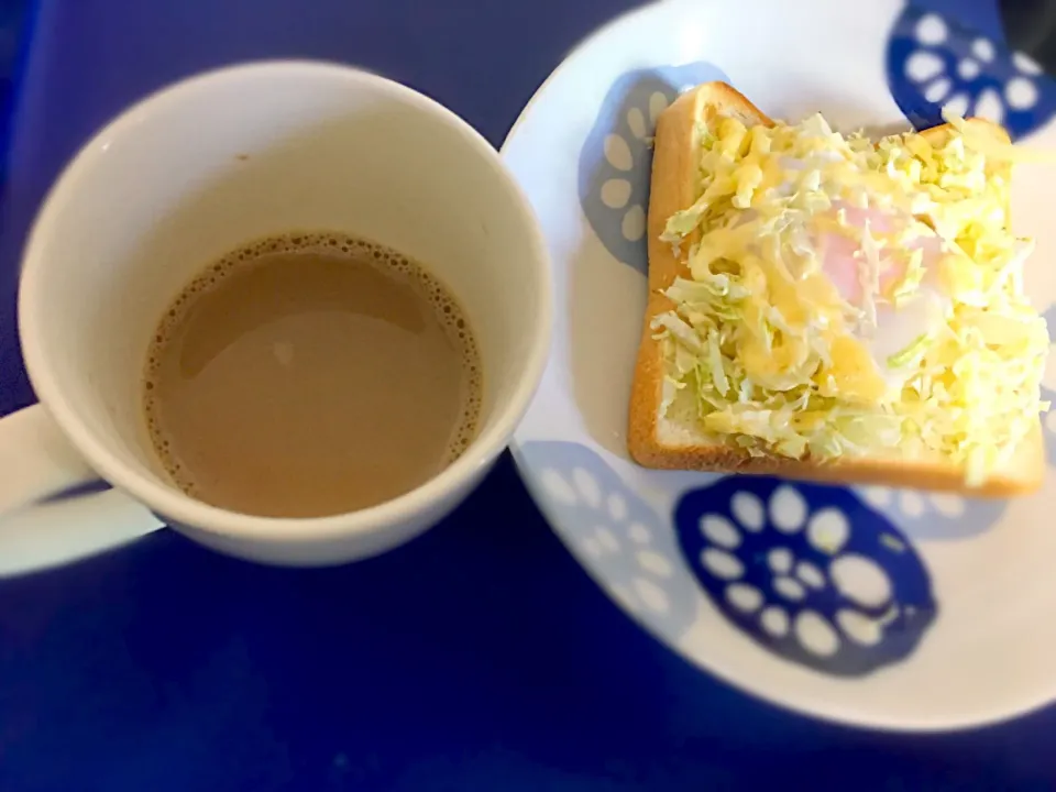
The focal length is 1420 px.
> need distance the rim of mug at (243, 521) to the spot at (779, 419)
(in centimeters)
Close to 14.3 centimeters.
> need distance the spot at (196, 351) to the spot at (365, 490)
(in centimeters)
Close to 4.5 centimeters.
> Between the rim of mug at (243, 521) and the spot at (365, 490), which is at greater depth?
The spot at (365, 490) is deeper.
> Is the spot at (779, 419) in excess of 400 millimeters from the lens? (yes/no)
No
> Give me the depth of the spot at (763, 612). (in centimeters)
29.8 centimeters, roughly.
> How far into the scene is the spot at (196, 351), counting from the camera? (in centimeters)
Approximately 28.7 centimeters.
